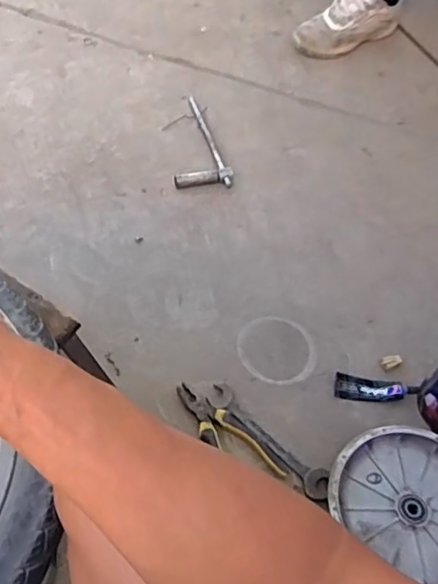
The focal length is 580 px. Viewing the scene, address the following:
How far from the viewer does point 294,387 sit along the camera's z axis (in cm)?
85.9

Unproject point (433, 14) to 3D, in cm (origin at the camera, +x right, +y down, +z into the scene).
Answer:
(42.6, -55.8, 129.3)

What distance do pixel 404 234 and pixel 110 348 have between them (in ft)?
1.757

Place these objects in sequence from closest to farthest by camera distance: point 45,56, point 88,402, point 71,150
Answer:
point 88,402 < point 71,150 < point 45,56

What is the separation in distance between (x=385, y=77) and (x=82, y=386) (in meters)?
1.078

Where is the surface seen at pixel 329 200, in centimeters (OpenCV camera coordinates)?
(18.7, -15.7, 106.4)

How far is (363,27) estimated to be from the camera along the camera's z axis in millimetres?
1239

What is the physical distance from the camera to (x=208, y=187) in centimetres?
104.2

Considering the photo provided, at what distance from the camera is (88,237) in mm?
956

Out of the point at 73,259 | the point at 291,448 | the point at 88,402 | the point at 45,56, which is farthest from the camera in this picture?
the point at 45,56

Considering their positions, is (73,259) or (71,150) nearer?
(73,259)

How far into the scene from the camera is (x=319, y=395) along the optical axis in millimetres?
861

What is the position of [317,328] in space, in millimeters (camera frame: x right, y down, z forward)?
(149, 60, 923)

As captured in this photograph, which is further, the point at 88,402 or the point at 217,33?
the point at 217,33

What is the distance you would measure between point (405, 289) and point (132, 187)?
1.592ft

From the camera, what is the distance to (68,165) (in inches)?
40.69

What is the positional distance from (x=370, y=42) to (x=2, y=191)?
0.783 metres

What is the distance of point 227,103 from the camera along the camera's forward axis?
1.152 metres

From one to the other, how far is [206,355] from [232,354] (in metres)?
0.039

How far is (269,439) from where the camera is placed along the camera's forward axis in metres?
0.803

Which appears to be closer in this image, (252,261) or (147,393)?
(147,393)

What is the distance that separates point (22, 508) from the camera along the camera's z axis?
0.422 metres

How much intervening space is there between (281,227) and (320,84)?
357 millimetres
